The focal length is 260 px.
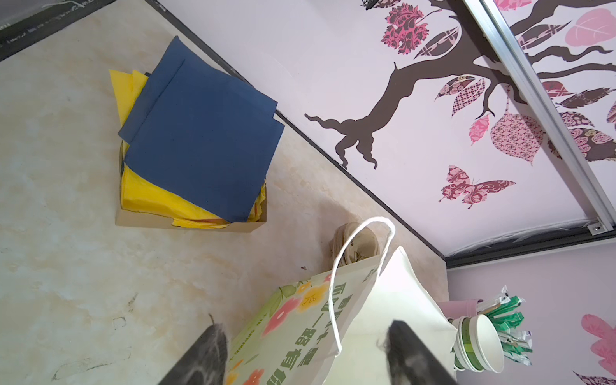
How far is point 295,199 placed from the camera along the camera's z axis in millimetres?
579

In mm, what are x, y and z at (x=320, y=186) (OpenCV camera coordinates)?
(31, -15, 646)

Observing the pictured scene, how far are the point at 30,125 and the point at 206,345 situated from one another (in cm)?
42.9

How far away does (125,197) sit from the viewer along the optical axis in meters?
0.336

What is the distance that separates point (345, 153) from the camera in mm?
739

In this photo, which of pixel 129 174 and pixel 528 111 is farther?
pixel 528 111

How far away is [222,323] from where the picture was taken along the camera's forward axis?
0.396 metres

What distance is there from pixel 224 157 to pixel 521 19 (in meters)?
0.546

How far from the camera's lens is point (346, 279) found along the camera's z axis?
328 mm

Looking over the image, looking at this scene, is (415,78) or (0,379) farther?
(415,78)

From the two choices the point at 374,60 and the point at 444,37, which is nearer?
the point at 444,37

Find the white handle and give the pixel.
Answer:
(370, 220)

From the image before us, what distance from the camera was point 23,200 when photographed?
30.3 centimetres

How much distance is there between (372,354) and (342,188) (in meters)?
0.431

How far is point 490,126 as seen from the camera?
1.970 feet

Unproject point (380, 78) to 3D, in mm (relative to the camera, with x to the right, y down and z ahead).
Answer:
(159, -234, 574)

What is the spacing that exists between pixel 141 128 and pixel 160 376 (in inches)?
11.97

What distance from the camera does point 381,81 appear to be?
578 millimetres
